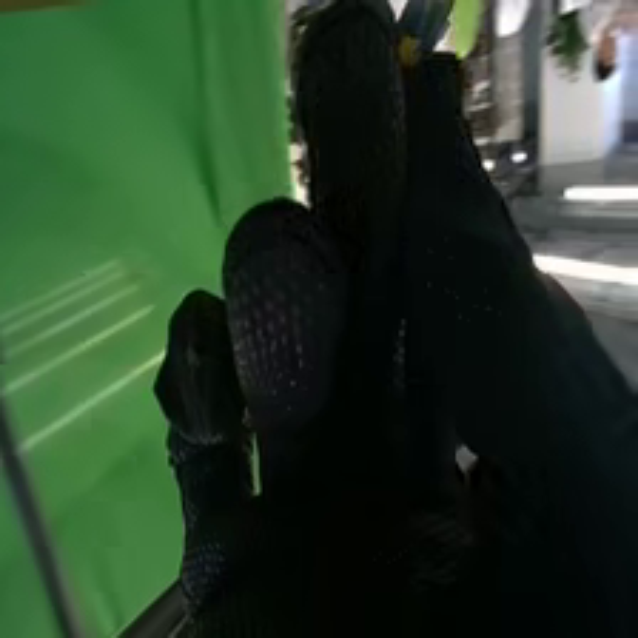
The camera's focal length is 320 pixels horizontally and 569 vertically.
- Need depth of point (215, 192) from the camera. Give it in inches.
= 49.9
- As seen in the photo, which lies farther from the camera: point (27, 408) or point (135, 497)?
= point (135, 497)
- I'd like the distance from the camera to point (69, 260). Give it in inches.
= 40.6
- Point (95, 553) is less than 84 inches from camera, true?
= Yes
